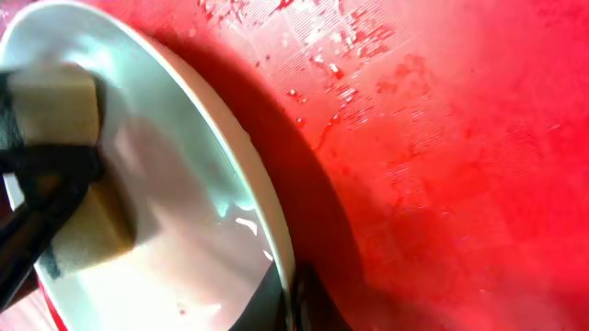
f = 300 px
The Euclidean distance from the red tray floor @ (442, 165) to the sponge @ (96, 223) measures 0.137 m.
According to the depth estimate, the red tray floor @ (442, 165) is 0.067 m from the camera.
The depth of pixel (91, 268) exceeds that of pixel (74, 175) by 0.032 m.
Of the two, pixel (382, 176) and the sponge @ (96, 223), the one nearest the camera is pixel (382, 176).
